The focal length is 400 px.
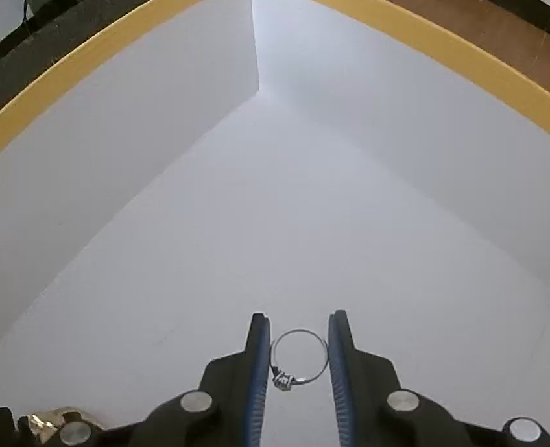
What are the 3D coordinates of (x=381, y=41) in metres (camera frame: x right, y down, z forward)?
(0.046, -0.082, 0.160)

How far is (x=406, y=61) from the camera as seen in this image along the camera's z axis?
6.25 inches

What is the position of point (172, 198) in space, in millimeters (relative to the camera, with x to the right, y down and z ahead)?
(-60, -15, 228)

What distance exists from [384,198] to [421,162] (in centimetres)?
3.2

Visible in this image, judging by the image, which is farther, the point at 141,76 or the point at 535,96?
the point at 141,76

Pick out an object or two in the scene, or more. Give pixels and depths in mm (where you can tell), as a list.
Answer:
- watch [49,424]
- small stone [296,361]: 184 mm

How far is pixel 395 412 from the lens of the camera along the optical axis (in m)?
0.073

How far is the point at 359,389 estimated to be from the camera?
8.4 cm

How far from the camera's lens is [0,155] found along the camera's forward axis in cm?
13.8

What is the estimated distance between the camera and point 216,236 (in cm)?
21.6

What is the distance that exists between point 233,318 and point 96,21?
0.322 m

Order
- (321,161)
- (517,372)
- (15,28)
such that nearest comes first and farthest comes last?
(517,372)
(321,161)
(15,28)

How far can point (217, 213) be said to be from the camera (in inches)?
8.74

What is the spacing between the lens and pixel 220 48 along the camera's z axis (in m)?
0.207

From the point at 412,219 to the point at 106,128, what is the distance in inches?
6.67

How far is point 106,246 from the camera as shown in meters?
0.215

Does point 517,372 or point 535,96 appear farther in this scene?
point 517,372

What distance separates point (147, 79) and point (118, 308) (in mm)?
119
